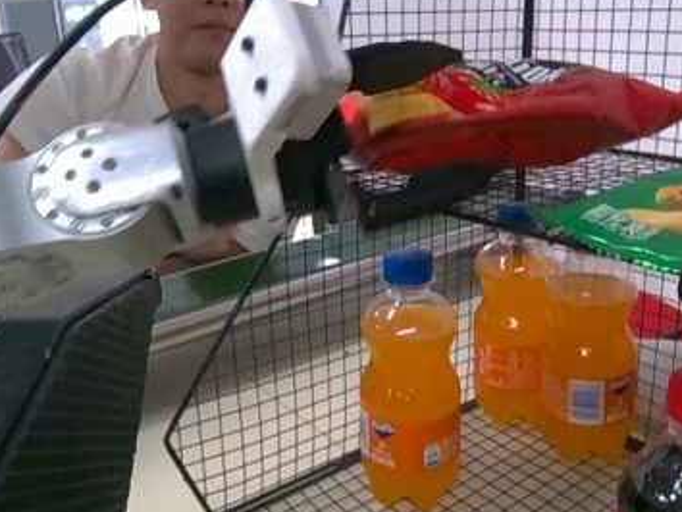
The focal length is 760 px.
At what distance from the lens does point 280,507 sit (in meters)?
0.471

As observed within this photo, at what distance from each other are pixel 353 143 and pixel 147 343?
0.255m

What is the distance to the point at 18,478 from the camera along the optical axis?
63 mm

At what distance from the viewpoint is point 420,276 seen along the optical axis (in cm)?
42.2

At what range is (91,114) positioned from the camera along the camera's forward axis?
93.2 centimetres

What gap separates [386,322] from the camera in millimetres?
432

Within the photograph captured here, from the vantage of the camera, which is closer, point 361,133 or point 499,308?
point 361,133

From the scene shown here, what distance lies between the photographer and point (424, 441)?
1.428ft

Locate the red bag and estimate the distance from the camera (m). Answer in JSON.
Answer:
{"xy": [555, 104], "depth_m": 0.366}

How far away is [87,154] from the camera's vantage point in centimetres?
30.1

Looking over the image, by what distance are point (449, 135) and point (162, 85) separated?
65.7 cm

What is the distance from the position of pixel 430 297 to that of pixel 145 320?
0.343 meters

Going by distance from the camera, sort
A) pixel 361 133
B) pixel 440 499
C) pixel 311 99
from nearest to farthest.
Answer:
pixel 311 99 → pixel 361 133 → pixel 440 499

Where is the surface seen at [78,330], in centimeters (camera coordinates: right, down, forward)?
(-2.6, 0.7, 7.7)

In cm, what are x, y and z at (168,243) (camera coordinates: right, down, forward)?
(-7.0, -0.5, 31.4)

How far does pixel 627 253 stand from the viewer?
0.830 ft

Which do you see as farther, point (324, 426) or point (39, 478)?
point (324, 426)

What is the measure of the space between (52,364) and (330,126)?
9.80 inches
